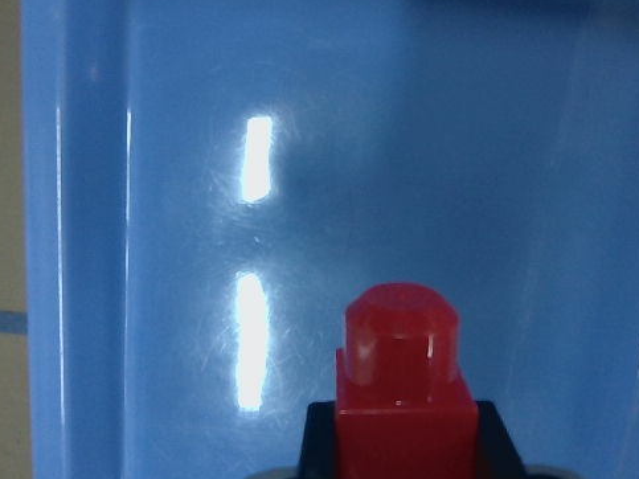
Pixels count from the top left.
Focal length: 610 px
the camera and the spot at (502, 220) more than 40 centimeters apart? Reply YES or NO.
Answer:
NO
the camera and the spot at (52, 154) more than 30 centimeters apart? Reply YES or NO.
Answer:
NO
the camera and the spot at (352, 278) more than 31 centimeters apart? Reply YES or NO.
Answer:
NO
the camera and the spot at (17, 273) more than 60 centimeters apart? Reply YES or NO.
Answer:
NO
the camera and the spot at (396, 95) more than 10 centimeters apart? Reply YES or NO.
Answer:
YES
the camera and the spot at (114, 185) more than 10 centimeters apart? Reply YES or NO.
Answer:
YES
